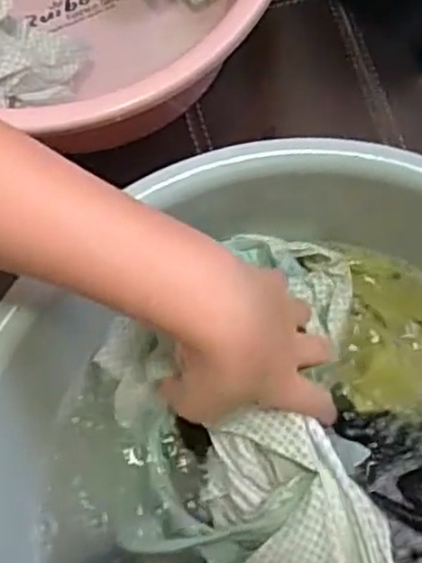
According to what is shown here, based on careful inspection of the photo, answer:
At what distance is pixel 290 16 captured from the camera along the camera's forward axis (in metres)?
0.626

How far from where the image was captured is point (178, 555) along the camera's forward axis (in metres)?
0.474

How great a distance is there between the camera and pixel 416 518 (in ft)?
1.473

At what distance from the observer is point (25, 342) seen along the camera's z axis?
46.6cm

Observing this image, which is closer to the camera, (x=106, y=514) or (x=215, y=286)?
(x=215, y=286)

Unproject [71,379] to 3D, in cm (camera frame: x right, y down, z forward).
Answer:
(-8.6, 5.9, 47.5)

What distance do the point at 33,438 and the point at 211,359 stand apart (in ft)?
0.578

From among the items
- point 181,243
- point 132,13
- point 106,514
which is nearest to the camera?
point 181,243

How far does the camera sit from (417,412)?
0.471 m

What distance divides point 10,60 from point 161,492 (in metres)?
0.297

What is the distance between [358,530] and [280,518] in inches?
1.73

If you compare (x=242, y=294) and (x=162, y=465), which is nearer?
(x=242, y=294)

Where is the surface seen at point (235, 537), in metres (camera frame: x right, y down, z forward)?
(0.016, 0.147, 0.452)

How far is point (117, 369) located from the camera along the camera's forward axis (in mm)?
480

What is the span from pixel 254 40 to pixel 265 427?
372 millimetres

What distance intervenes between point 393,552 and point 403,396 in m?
0.089

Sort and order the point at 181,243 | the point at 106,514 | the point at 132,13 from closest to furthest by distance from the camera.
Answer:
the point at 181,243, the point at 106,514, the point at 132,13

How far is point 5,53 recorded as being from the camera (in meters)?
0.486

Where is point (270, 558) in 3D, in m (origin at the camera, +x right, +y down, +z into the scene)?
(0.035, 0.153, 0.433)

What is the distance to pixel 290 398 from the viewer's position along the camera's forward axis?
1.320ft

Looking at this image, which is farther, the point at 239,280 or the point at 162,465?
the point at 162,465

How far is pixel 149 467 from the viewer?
473 mm

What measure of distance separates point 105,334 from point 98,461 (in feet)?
0.251
